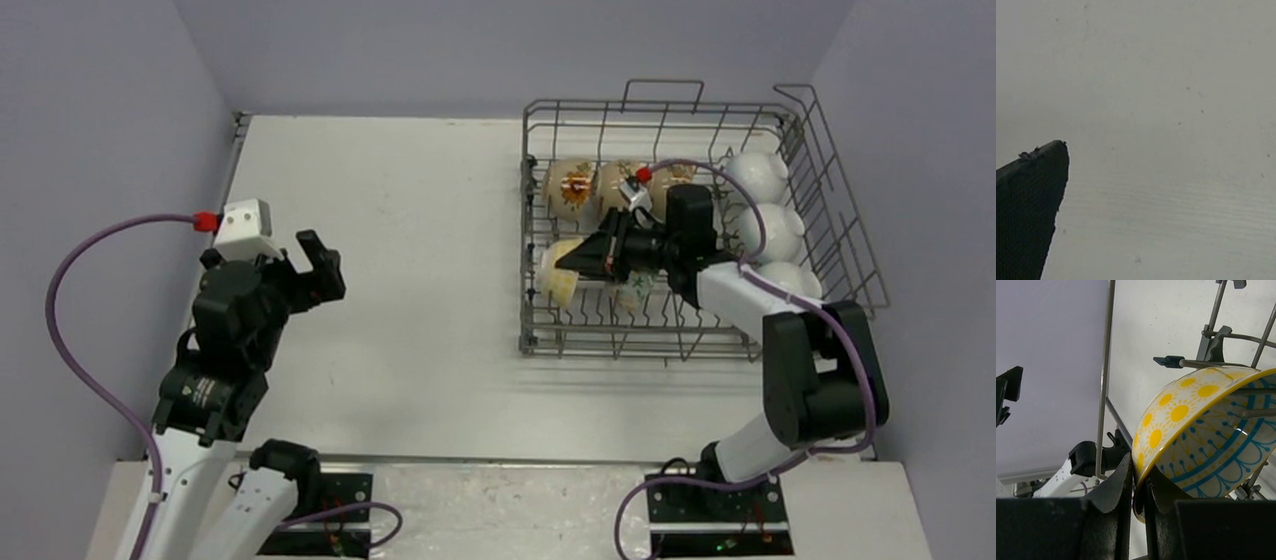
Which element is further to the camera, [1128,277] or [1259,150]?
[1259,150]

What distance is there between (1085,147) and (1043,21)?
0.127 m

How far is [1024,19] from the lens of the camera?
445mm

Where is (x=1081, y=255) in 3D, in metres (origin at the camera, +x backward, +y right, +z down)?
(-0.387, -0.040, 0.088)

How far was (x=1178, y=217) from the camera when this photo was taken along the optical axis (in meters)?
0.395

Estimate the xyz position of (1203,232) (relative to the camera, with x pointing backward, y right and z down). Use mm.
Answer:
(-391, 55, 75)

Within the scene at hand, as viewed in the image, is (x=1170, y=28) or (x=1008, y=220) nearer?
(x=1008, y=220)

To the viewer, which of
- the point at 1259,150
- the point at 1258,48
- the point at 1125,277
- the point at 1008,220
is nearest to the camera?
the point at 1008,220

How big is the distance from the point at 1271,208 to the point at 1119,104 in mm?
160

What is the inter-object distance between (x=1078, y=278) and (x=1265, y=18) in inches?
11.42

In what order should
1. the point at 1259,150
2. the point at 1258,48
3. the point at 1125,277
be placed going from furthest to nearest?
1. the point at 1258,48
2. the point at 1259,150
3. the point at 1125,277

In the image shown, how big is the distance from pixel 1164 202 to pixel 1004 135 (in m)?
0.141

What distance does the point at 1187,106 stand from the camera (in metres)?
0.423

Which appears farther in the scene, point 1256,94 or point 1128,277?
point 1256,94

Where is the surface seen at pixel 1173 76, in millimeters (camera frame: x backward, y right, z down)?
(-431, 35, -58)

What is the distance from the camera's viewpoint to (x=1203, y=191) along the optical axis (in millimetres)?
401

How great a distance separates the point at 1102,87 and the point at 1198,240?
15.6cm

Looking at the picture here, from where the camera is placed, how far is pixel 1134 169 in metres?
0.406

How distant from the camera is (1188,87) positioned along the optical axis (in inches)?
16.85

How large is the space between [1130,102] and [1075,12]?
0.341ft

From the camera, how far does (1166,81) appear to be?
429mm

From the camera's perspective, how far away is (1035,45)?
1.436 feet

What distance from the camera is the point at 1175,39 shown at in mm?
442
